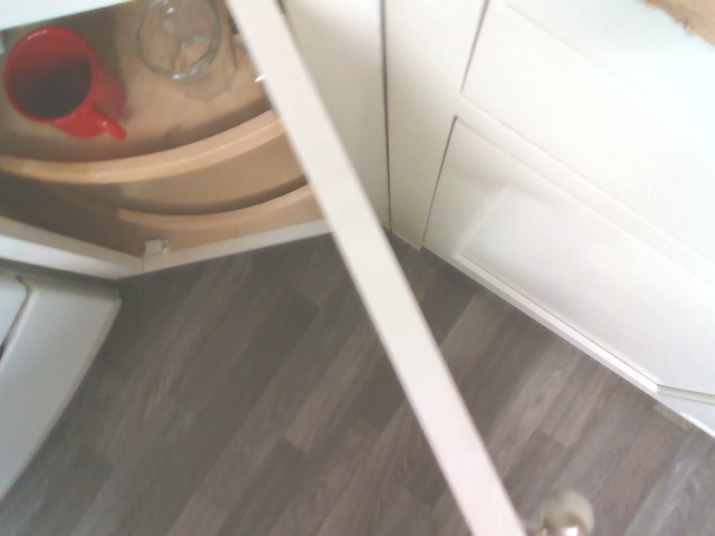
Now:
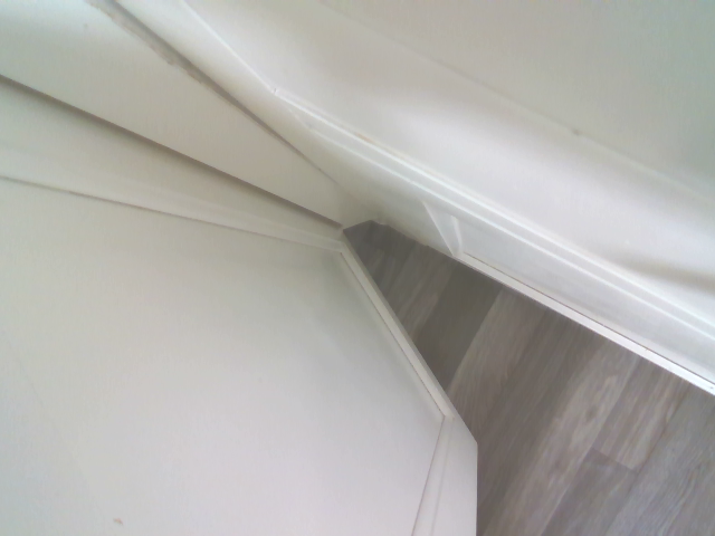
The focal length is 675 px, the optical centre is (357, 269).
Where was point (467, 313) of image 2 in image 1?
[447, 308]
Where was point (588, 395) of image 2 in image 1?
[537, 384]
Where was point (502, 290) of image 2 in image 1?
[477, 293]
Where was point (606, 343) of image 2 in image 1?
[555, 343]
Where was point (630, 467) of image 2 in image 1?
[566, 446]
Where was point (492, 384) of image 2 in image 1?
[462, 369]
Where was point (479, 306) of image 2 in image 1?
[458, 304]
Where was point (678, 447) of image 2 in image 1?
[605, 432]
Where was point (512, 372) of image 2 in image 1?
[479, 360]
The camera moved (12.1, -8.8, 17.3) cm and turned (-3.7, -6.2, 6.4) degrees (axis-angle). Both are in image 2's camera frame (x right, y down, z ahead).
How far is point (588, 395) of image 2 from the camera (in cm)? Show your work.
Match in image 1: (537, 384)
Lens distortion: small
With the camera's turn undone = (537, 384) rotated by (3.7, 6.2, -6.4) degrees = (626, 318)
Parallax in y = 318 - 395 = -77 px
Pixels from centre = 318 - 269 = 49 px
Depth = (focal length · move down - pixels from centre · move ahead) / parallax = (675 · (-8.8) - 49 · 17.3) / (-77) = (-5940 - 847.7) / (-77) = -6787.7 / (-77) = 88.2 cm
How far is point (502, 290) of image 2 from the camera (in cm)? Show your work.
Match in image 1: (477, 293)
Lens distortion: small
With the camera's turn undone = (477, 293) rotated by (3.7, 6.2, -6.4) degrees = (554, 231)
Parallax in y = 231 - 290 = -59 px
Pixels from centre = 231 - 269 = -38 px
Depth = (focal length · move down - pixels from centre · move ahead) / parallax = (675 · (-8.8) - (-38) · 17.3) / (-59) = (-5940 - (-657.4)) / (-59) = -5282.6 / (-59) = 89.5 cm
